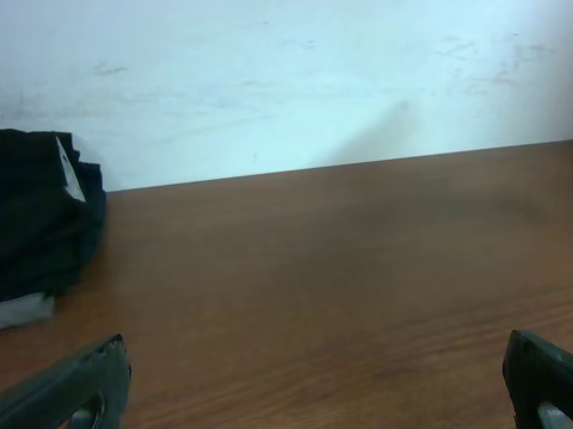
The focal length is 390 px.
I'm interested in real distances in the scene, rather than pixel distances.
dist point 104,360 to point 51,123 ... 547mm.
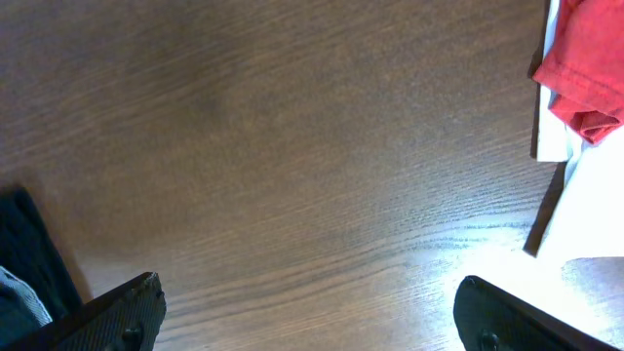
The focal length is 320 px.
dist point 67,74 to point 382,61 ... 234mm.
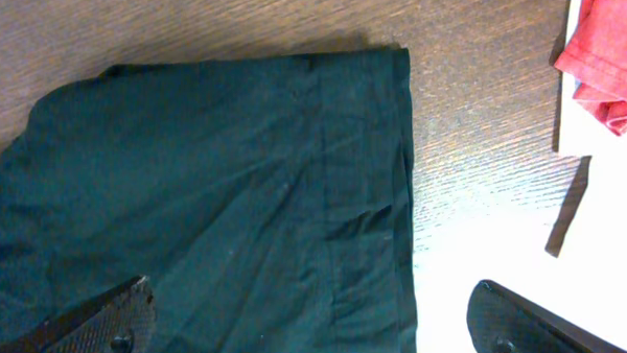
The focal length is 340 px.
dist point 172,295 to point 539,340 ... 248mm.
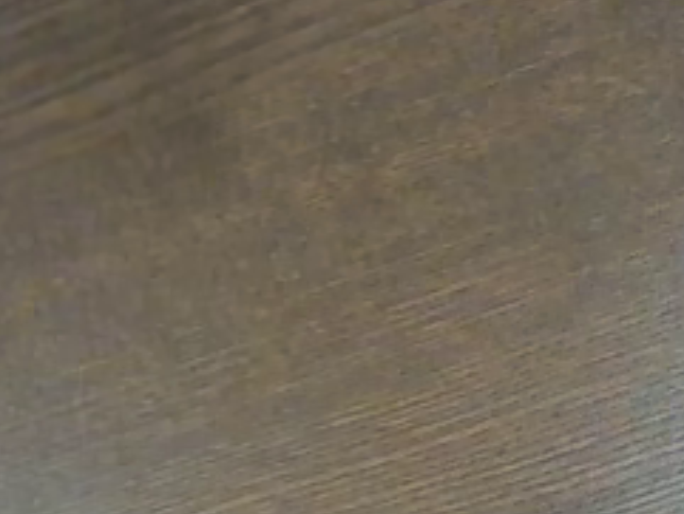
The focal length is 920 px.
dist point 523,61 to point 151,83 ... 94mm.
